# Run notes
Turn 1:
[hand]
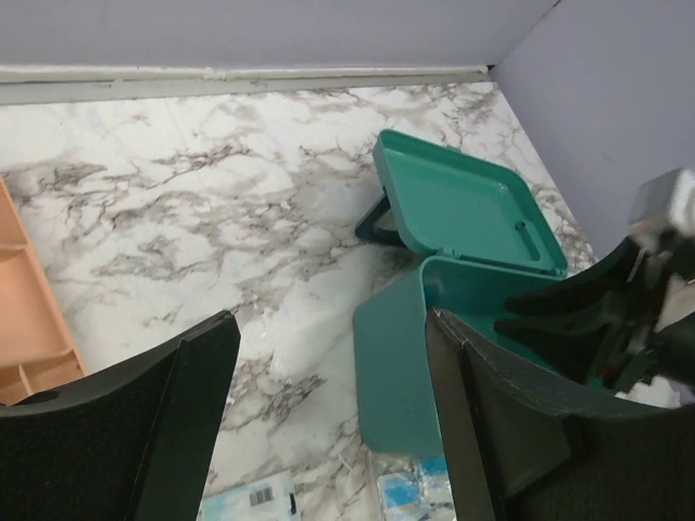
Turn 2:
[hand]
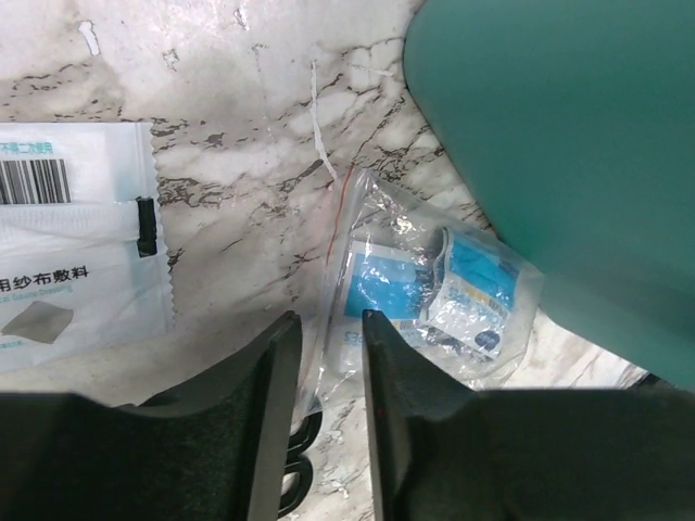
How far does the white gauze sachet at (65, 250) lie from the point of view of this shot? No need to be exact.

It's roughly 10 cm from the lens.

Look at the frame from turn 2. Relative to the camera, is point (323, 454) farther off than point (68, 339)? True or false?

true

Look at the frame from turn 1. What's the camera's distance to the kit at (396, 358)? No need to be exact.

36 cm.

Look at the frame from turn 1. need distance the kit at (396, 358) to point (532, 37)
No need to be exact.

Roughly 68 cm.

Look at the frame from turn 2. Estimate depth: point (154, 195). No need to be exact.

Close to 11 cm.

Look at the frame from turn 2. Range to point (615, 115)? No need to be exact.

About 9 cm.

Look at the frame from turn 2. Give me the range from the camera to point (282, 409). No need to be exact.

Around 10 cm.

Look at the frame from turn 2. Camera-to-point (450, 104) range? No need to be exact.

Maybe 13 cm.

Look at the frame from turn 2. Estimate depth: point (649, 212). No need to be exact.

About 11 cm from the camera.

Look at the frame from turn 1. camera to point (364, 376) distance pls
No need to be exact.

Somewhere near 40 cm.

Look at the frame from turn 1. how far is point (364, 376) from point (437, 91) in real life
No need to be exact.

About 48 cm.

